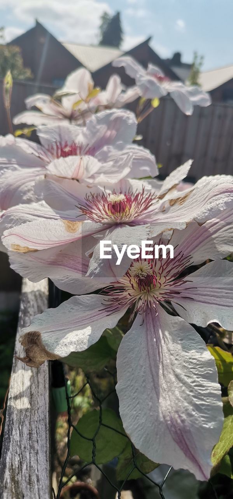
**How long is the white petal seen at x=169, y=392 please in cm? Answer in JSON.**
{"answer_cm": 7.6}

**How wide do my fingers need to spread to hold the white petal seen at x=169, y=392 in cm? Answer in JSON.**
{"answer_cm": 4.4}

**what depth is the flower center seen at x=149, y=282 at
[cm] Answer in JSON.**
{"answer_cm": 25.5}

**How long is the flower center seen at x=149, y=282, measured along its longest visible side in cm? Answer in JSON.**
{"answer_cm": 4.8}

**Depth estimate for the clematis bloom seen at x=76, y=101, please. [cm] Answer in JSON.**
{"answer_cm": 45.0}

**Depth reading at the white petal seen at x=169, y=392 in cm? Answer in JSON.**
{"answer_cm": 21.4}

